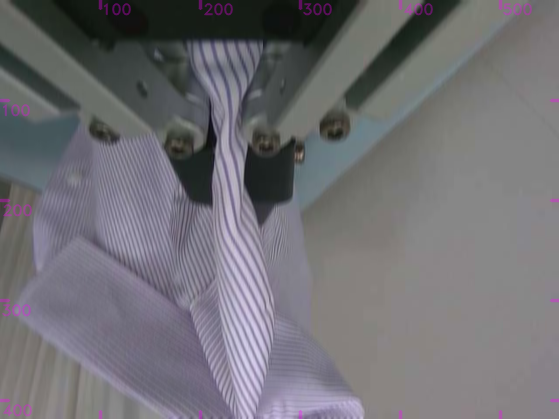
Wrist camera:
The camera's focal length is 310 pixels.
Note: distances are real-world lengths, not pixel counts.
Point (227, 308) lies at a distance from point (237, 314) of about 6 mm.
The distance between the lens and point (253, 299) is 150 mm.
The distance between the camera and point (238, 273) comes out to 147 mm.
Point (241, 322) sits 151 mm from the camera.
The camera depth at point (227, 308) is 150 mm.
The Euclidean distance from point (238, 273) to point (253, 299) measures 15 mm.
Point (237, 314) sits 150 mm from the camera.
